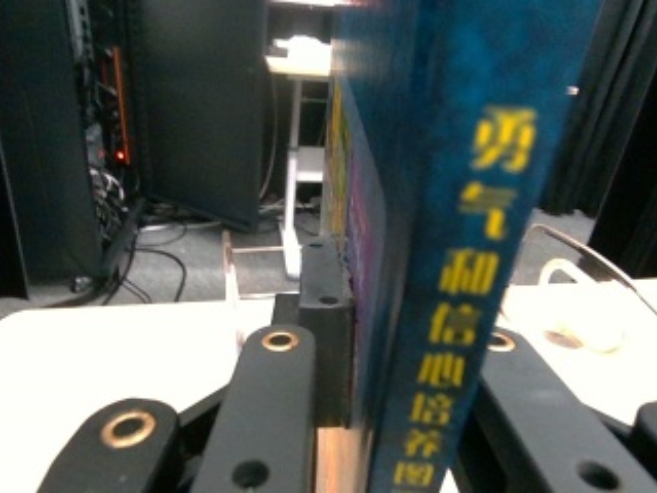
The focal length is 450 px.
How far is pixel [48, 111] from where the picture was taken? It's about 1.165 m away.
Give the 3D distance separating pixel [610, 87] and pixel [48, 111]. About 2.453 m, straight-line.
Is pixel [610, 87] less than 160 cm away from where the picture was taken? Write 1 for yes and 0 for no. 0
